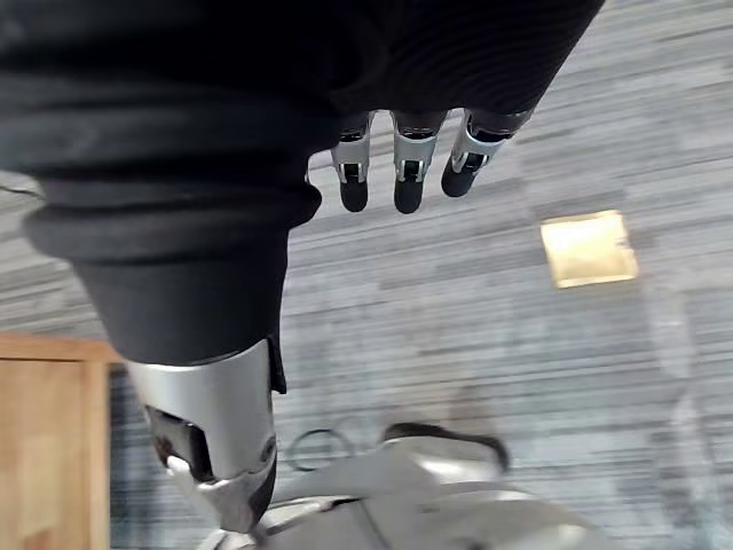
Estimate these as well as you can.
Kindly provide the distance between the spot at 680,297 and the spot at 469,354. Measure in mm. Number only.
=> 301
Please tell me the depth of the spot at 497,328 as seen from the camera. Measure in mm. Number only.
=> 533
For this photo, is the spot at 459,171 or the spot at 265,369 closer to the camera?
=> spot at 265,369
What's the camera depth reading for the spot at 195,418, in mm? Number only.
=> 70
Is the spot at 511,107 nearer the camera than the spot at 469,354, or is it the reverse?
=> spot at 511,107
